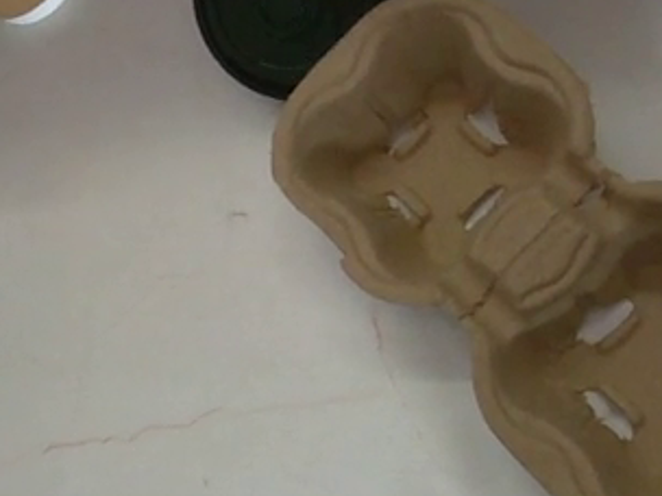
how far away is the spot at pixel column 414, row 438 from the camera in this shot That's 0.336m.
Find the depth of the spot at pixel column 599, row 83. The spot at pixel column 599, row 83 sits about 0.336m away.
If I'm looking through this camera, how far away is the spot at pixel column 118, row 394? About 0.384m.
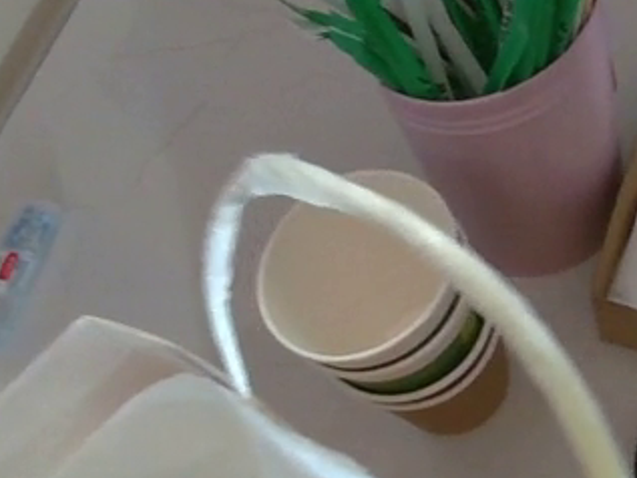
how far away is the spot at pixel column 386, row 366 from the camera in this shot That's 0.310m.
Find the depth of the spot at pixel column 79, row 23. The spot at pixel column 79, row 23 sits about 0.766m away.
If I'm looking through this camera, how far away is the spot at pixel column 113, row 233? About 0.612m.
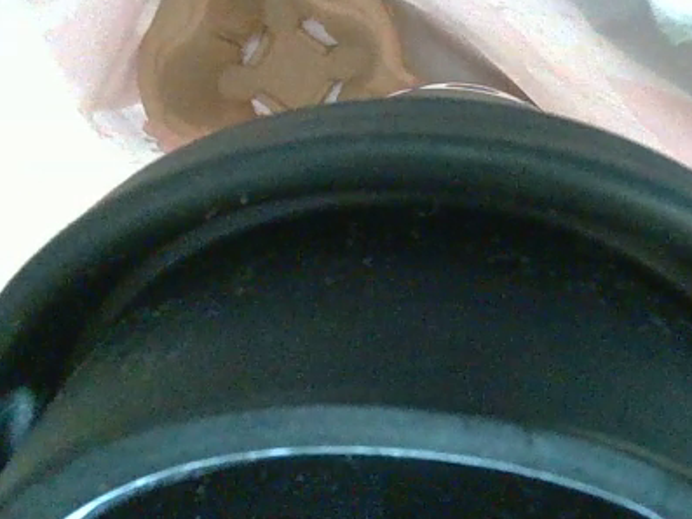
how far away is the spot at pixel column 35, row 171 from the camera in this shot That's 0.369m.
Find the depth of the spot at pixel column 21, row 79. The spot at pixel column 21, row 79 sits about 0.359m away.
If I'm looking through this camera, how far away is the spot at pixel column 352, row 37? About 0.287m.
